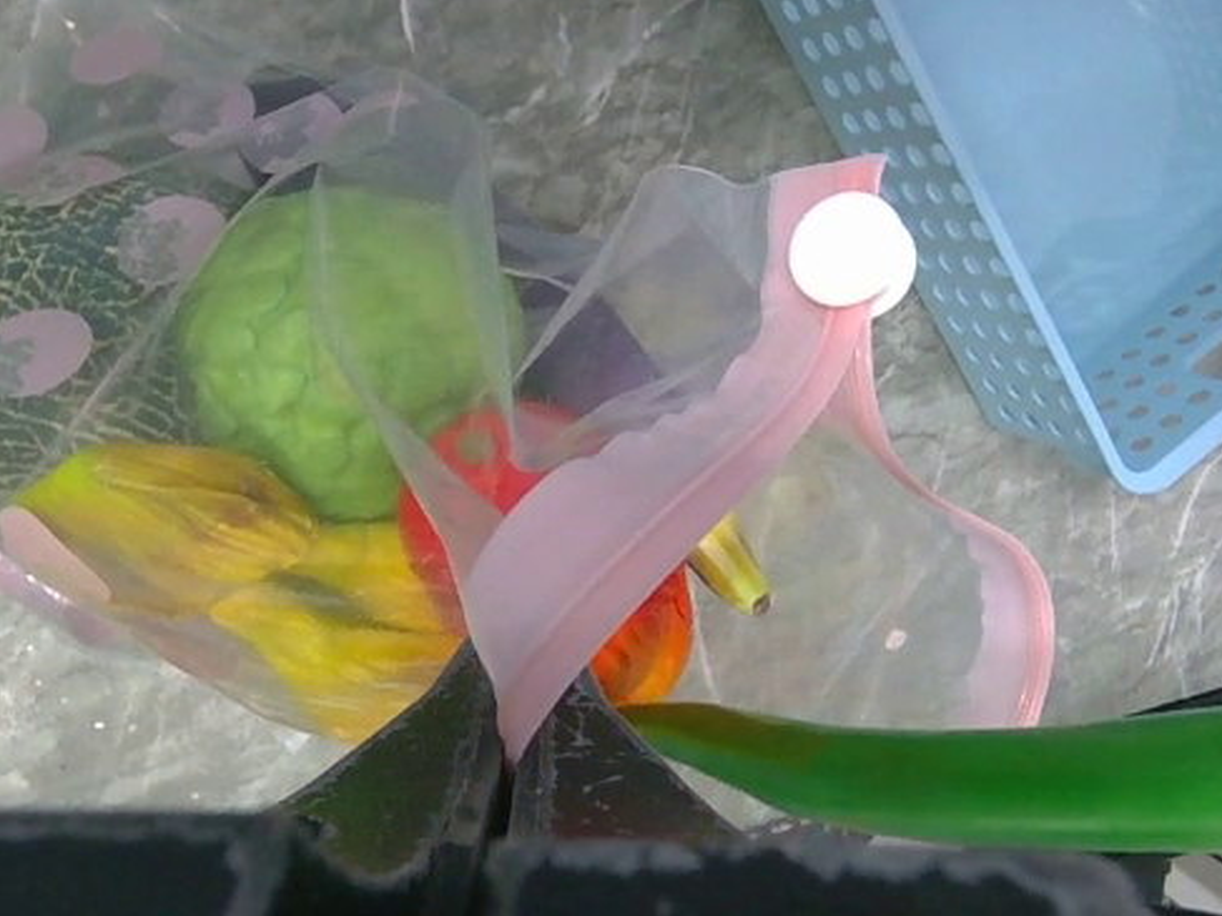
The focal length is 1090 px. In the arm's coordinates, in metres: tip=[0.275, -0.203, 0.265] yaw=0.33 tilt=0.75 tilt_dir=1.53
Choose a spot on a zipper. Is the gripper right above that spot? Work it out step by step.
Zipper: at (646, 495)
Spot straight below the gripper: (331, 413)
Error right in the picture ≈ 0.007 m
Error up in the picture ≈ 0.022 m, ignoring height (the point only appears below the landing spot because of the viewpoint)
Picture right, in the arm's axes = (cos(yaw), sin(yaw)) = (cos(0.33), sin(0.33)) = (0.946, 0.324)
Picture up, in the arm's axes = (-sin(yaw), cos(yaw)) = (-0.324, 0.946)
Move = error right * picture right + error up * picture up = 0.007 * (0.946, 0.324) + 0.022 * (-0.324, 0.946) = (-0.001, 0.023) m
Target = tip + move = (0.275, -0.203) + (-0.001, 0.023) = (0.274, -0.180) m
Distance to move = sqrt((-0.001)^2 + 0.023^2) = 0.023 m
Lined up (within 0.02 m)? 0.023 >= 0.02, so no
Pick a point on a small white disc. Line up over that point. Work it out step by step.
Small white disc: at (851, 252)
Spot straight below the gripper: (331, 413)
Error right in the picture ≈ 0.038 m
Error up in the picture ≈ 0.050 m
Picture right, in the arm's axes = (cos(yaw), sin(yaw)) = (cos(0.33), sin(0.33)) = (0.946, 0.324)
Picture up, in the arm's axes = (-sin(yaw), cos(yaw)) = (-0.324, 0.946)
Move = error right * picture right + error up * picture up = 0.038 * (0.946, 0.324) + 0.050 * (-0.324, 0.946) = (0.020, 0.060) m
Target = tip + move = (0.275, -0.203) + (0.020, 0.060) = (0.295, -0.143) m
Distance to move = sqrt(0.020^2 + 0.060^2) = 0.063 m
Lined up already (within 0.02 m)? 0.063 >= 0.02, so no
